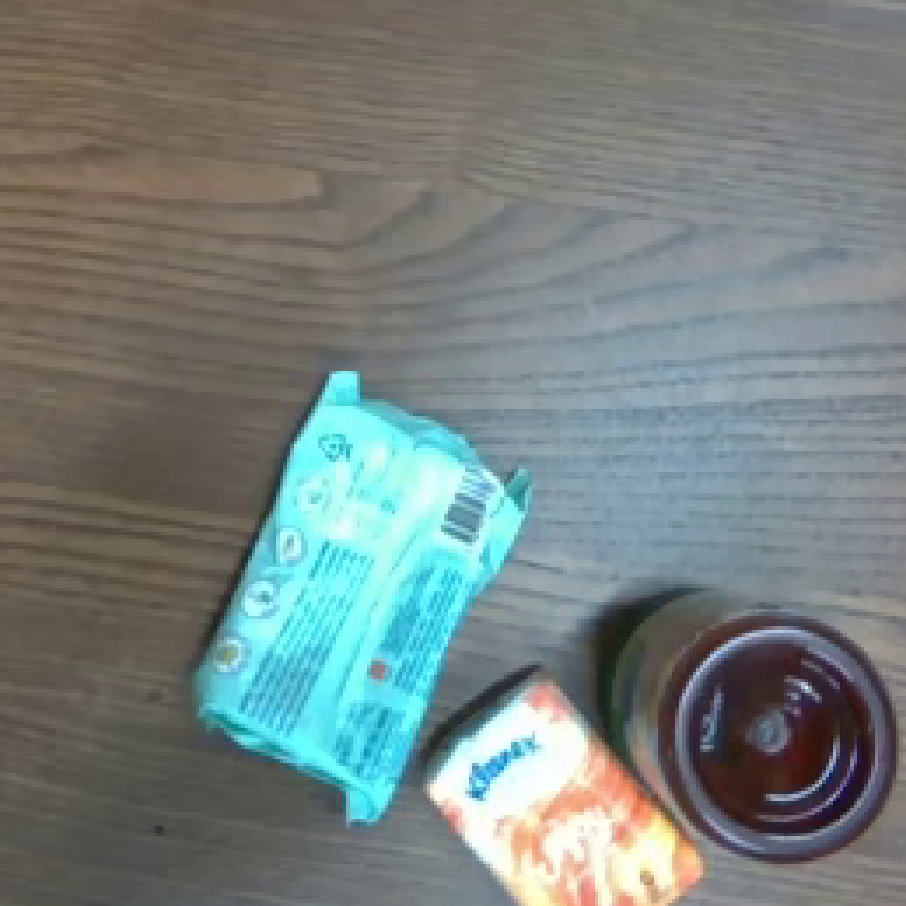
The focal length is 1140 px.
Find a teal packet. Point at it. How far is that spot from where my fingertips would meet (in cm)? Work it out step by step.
Where the fingertips would meet: pixel (384, 733), depth: about 9.5 cm
Teal packet: pixel (397, 519), depth: about 36.6 cm
Forward = object depth - fingertip depth = 36.6 - 9.5 = 27.1 cm
Right of the fingertips: about 0.1 cm
Down from the fingertips: about 2.6 cm
Straight-line distance = sqrt(forward^2 + right^2 + down^2) = sqrt(27.1^2 + 0.1^2 + 2.6^2) = 27.2 cm
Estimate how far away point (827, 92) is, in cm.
41.0
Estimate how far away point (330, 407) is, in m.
0.377
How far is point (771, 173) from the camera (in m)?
0.405
